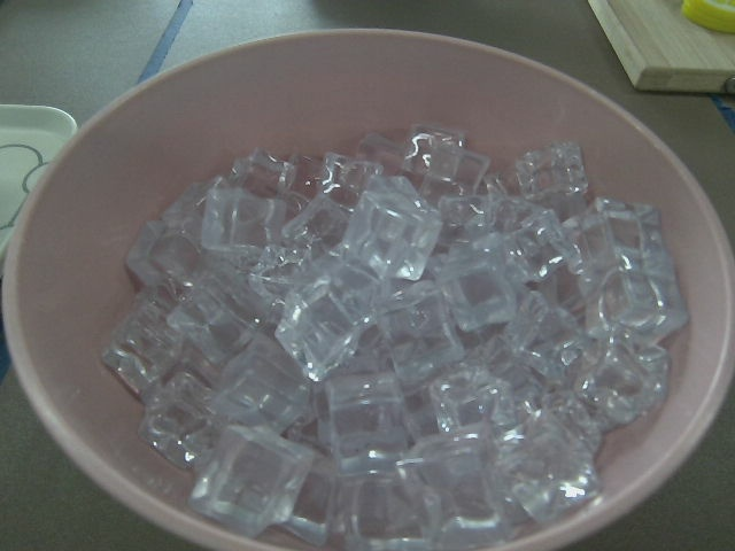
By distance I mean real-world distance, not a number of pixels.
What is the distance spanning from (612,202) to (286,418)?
128mm

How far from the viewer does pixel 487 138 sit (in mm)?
223

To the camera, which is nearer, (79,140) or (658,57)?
(79,140)

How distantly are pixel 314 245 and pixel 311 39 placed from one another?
8.4 centimetres

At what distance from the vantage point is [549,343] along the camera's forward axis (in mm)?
170

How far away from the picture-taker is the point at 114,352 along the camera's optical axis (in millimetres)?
166

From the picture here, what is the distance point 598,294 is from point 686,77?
28.5cm

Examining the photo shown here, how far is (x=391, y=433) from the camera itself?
0.156 metres

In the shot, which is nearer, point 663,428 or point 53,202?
point 663,428

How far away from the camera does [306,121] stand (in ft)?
0.754

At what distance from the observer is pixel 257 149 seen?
225 mm

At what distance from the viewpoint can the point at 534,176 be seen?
0.211 m

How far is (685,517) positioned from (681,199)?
0.117m

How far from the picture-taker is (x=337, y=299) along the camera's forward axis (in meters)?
0.176

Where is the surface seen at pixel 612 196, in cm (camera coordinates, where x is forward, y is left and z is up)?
(19.1, -8.8, 2.9)

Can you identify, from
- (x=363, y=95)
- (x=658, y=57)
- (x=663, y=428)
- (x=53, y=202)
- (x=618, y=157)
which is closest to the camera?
(x=663, y=428)

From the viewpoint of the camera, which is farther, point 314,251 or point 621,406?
point 314,251

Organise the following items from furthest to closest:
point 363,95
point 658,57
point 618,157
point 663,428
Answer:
point 658,57
point 363,95
point 618,157
point 663,428

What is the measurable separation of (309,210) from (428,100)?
0.232 feet

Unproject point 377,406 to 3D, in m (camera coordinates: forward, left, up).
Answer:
(0.160, -0.003, -0.038)

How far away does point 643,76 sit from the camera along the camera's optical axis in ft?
1.209

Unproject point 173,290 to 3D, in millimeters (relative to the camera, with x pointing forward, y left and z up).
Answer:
(187, 68, -4)

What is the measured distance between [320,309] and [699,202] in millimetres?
120
